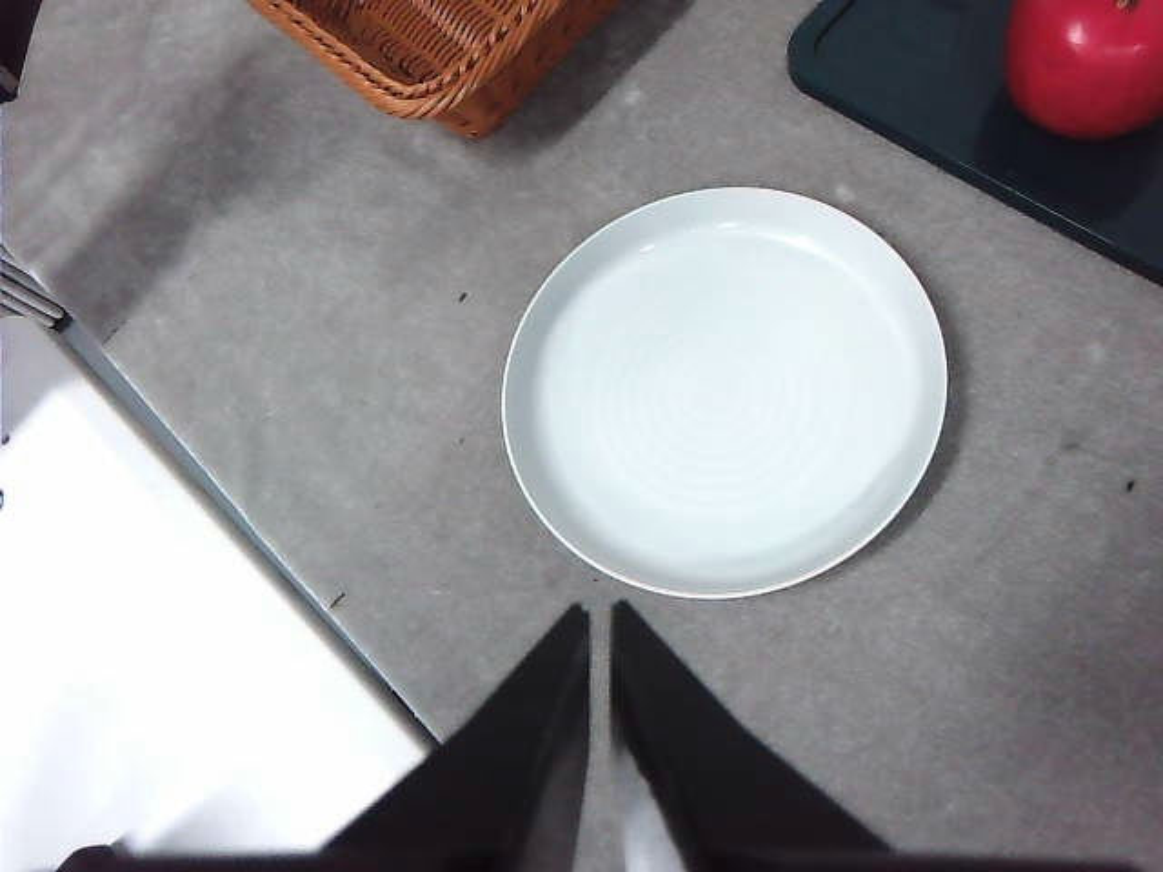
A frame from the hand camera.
Prompt: Width of the empty plate at <544, 366> please.
Options: 8.9 cm | 18.5 cm
Response: 18.5 cm

Prompt: What's the z-distance of the empty plate at <544, 366> from the camera?
Options: 133.4 cm | 38.1 cm | 71.3 cm
Response: 38.1 cm

Prompt: Can you tell me which is farther away, the tray at <909, 75> or the tomato at <1087, 62>?
Options: the tray | the tomato
Response: the tray

